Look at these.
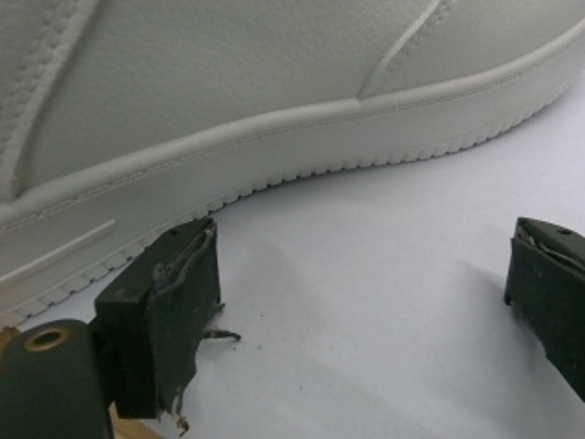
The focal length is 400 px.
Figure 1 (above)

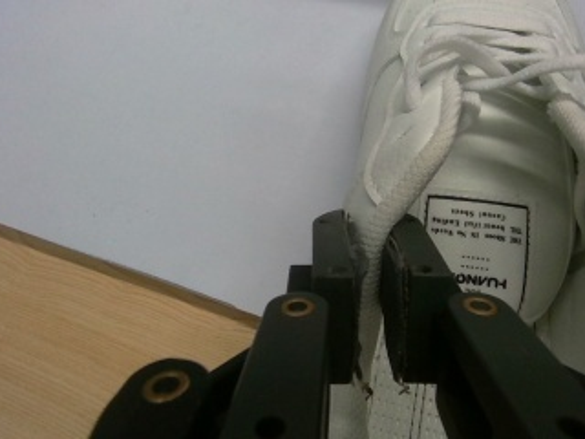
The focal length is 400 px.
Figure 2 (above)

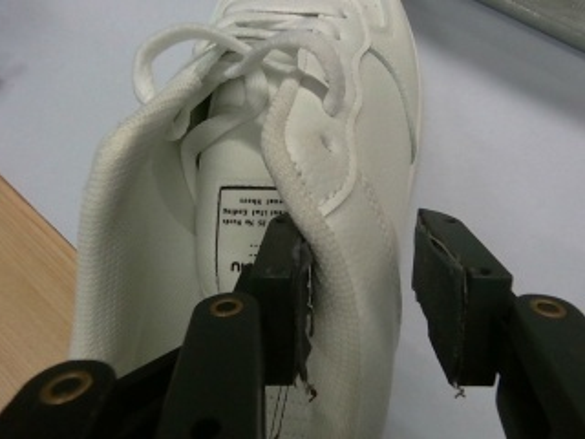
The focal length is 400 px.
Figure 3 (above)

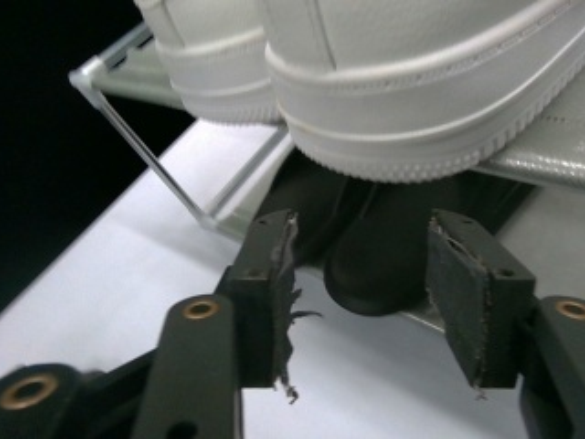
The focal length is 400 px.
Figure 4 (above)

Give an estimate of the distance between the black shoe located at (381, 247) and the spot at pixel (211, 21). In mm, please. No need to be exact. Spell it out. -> Two hundred three millimetres.
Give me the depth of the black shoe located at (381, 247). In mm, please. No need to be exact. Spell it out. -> Three hundred one millimetres.
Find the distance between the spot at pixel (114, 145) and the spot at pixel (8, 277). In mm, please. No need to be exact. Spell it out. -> Four hundred forty millimetres.
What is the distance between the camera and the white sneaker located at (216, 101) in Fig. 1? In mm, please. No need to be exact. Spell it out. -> Ninety-three millimetres.
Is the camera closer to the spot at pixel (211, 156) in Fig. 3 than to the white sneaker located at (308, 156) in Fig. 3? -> No.
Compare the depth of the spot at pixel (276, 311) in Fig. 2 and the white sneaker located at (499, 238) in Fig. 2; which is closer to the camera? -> The spot at pixel (276, 311) in Fig. 2.
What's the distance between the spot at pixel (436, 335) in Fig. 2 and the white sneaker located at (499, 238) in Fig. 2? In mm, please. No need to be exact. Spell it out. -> Fifty-five millimetres.
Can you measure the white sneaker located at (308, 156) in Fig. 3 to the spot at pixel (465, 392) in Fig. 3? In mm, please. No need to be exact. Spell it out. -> One hundred twenty-seven millimetres.
